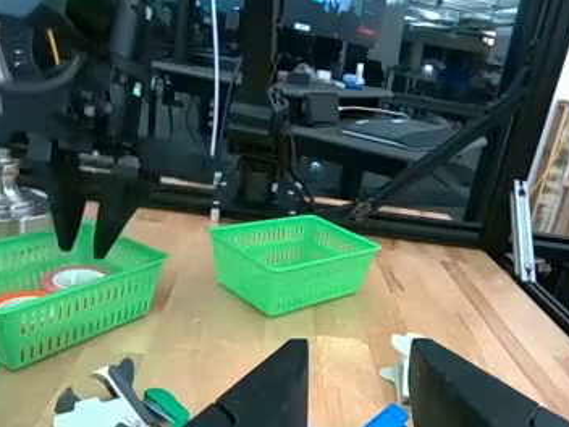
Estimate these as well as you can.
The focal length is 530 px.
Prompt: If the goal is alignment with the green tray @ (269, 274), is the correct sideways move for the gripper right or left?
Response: left

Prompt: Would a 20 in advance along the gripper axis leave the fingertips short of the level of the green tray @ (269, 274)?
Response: no

